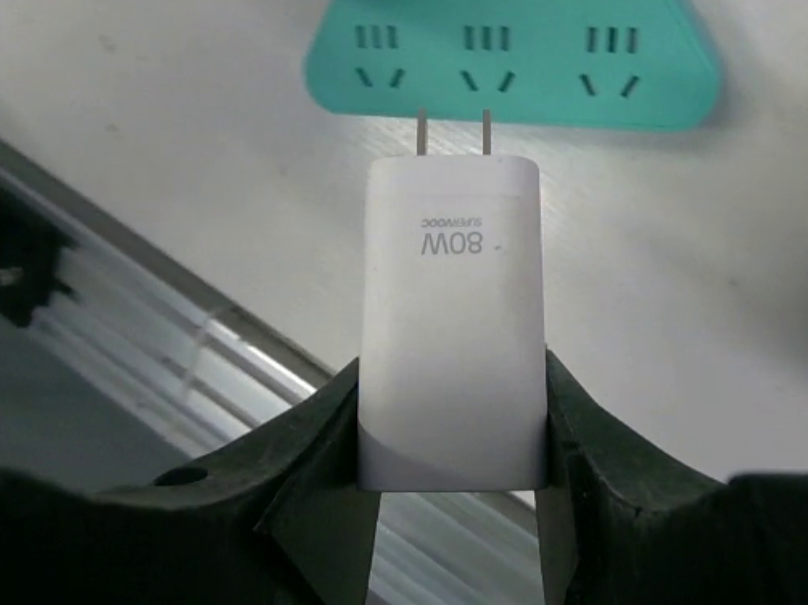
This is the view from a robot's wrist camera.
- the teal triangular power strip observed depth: 8.0 inches
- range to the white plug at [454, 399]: 4.0 inches
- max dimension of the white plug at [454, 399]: 2.2 inches
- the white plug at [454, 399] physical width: 1.2 inches
